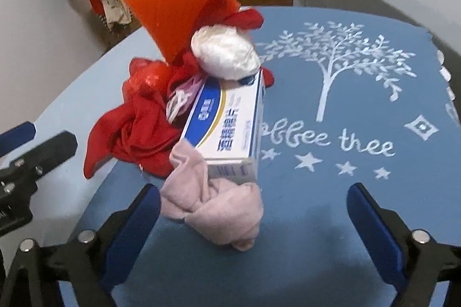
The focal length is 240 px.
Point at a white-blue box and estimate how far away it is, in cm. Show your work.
Position in the image: (226, 131)
Endpoints: (186, 121), (260, 127)
Size in the image = sqrt((260 - 186)^2 + (127 - 121)^2) = 74 px
Real size: about 5.6 cm
Depth = focal length * real size / size in the image = 240 * 5.6 / 74 = 18.2 cm
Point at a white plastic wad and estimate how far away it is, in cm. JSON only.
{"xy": [226, 53], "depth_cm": 17.7}
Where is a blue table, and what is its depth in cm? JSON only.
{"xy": [313, 264], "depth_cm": 12.1}
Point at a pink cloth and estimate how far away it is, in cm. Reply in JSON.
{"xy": [214, 206], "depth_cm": 12.3}
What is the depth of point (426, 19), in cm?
49.5
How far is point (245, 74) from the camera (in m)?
0.191
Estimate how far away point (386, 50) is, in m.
0.274
